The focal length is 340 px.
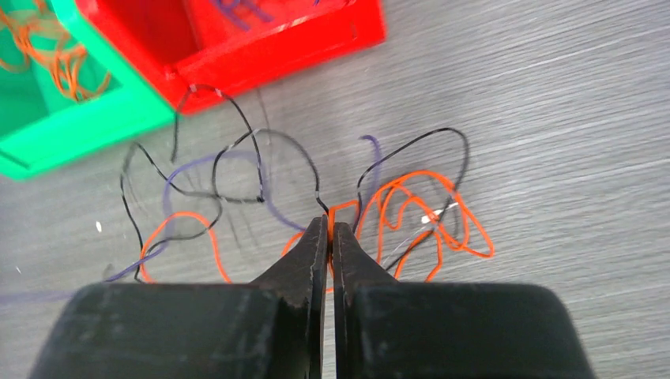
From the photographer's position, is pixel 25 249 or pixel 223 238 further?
pixel 25 249

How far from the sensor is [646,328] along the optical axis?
0.192 m

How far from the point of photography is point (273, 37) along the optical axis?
0.543ft

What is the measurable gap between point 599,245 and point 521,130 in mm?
79

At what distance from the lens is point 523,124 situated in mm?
191

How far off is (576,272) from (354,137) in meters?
0.150

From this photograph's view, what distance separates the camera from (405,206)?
206mm

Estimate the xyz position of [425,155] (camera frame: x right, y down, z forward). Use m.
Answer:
(0.052, -0.020, 0.201)

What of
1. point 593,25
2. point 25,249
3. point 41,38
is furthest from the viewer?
point 25,249

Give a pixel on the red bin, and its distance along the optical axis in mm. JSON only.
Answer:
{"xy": [277, 58], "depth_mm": 175}

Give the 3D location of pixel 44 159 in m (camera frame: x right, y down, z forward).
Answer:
(-0.175, -0.019, 0.203)

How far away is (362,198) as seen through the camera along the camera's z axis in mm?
210

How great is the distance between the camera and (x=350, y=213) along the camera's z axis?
0.212 m

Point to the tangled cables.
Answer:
(427, 211)

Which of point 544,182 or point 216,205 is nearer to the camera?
point 544,182

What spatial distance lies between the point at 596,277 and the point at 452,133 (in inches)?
4.58

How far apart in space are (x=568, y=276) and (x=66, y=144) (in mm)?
301

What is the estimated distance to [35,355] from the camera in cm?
26.2

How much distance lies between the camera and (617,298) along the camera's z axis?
0.633ft
